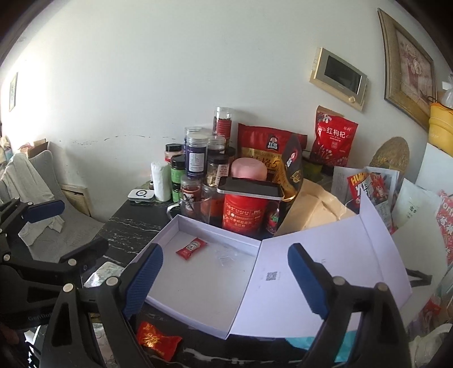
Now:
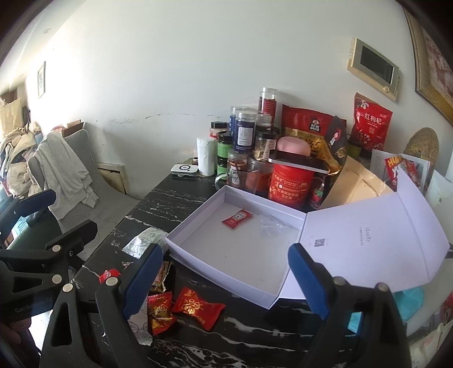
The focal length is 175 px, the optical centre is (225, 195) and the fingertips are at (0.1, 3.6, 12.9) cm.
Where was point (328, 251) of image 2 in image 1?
[280, 286]
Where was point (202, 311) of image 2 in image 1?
[160, 344]
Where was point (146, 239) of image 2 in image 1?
[103, 276]
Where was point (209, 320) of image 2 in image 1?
[168, 352]
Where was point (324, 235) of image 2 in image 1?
[277, 267]
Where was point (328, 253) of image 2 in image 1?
[279, 289]
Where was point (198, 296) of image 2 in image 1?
[156, 330]
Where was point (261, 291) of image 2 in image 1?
[212, 327]
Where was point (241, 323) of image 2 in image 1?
[199, 353]
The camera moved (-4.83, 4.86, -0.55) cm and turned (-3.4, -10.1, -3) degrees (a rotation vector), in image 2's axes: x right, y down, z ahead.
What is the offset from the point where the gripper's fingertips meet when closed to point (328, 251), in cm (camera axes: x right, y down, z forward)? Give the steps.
Same point in image 1: (280, 286)
Lens distortion: too large to triangulate
Estimated depth ≈ 25.2 cm
Right of the camera ≈ 17.8 cm
Down from the camera ≈ 9.5 cm
Offset = (right, down, depth) - fingertips = (17.8, 9.5, 25.2) - (0.1, 3.6, 12.9) = (17.7, 5.9, 12.3) cm
Would the fingertips close on that exact spot? no
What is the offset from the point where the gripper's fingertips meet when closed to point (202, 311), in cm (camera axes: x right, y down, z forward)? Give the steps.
Same point in image 1: (160, 344)
Lens distortion: too large to triangulate
Estimated depth ≈ 23.8 cm
Right of the camera ≈ -3.8 cm
Down from the camera ≈ 18.8 cm
Offset = (right, down, depth) - fingertips = (-3.8, 18.8, 23.8) - (0.1, 3.6, 12.9) = (-3.9, 15.2, 10.9) cm
Would the fingertips close on that exact spot? no
